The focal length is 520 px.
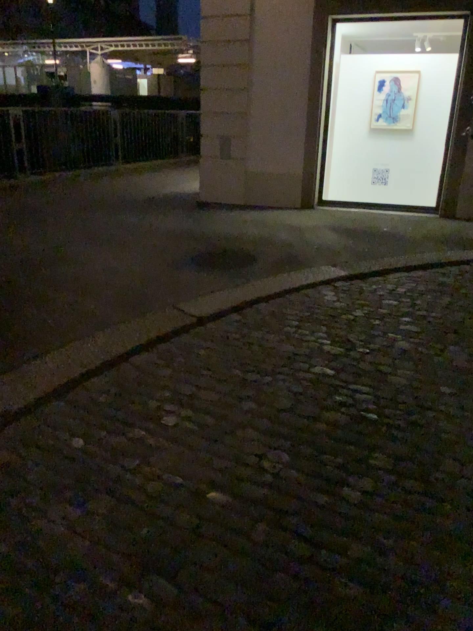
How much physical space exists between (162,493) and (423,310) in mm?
2323

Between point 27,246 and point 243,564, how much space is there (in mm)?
3919

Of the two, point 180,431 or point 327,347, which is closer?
point 180,431

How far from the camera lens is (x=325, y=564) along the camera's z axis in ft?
5.21

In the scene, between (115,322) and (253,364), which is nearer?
(253,364)

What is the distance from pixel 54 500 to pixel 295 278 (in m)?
2.73

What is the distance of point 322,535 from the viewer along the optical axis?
1708 mm

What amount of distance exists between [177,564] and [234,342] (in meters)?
1.66

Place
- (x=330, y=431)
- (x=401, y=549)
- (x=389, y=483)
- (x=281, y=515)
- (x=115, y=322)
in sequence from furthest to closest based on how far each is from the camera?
(x=115, y=322), (x=330, y=431), (x=389, y=483), (x=281, y=515), (x=401, y=549)

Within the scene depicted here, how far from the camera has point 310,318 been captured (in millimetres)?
3477

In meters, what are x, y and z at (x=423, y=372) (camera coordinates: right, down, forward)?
(0.99, 0.33, 2.73)

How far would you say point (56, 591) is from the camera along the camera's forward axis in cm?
153

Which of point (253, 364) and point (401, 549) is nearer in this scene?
point (401, 549)

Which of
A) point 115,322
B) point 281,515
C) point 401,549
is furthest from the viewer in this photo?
point 115,322

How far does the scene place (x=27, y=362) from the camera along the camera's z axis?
283cm

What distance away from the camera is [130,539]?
1.71 metres

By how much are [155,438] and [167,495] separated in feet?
1.25

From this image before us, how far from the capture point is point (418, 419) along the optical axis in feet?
7.66

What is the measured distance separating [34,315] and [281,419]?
73.4 inches

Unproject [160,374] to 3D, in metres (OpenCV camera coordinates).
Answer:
(-0.40, 0.35, 2.79)

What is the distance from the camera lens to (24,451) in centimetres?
220

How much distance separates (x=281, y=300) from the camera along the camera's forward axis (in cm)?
378

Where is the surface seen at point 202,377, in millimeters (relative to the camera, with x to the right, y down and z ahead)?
(-178, 363, 2760)
